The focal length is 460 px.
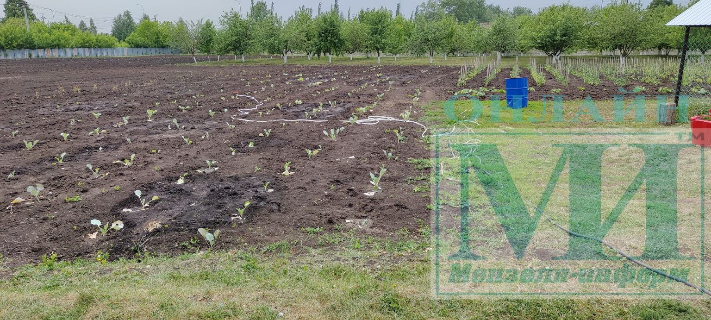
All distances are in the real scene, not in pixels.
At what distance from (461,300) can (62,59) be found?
166ft

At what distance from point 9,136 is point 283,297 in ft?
26.2

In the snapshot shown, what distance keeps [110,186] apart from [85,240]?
61.3 inches

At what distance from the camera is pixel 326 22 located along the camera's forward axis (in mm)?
36906

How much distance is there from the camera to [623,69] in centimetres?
2002

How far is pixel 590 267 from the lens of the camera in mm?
3402

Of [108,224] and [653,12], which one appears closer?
[108,224]

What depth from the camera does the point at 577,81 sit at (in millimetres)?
18047

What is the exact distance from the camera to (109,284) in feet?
10.8

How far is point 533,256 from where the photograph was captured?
3.60 metres

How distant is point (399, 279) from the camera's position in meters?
3.31

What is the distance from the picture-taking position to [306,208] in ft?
15.6

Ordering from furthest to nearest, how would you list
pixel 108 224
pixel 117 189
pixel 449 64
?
pixel 449 64, pixel 117 189, pixel 108 224

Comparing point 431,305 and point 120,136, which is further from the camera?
point 120,136

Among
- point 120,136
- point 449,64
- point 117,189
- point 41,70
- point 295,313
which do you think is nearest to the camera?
point 295,313

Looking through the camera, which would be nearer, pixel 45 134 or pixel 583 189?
pixel 583 189

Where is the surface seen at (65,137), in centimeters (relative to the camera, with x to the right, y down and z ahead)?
(-503, -39, 797)

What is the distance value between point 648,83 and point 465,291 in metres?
16.9

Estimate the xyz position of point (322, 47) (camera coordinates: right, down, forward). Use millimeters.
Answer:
(-2640, -9136, 37188)

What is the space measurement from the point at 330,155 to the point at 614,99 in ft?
31.0

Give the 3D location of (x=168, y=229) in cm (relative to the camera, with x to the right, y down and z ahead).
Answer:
(-175, 65, 431)

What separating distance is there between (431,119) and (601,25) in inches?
1070

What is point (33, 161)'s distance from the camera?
21.9 feet
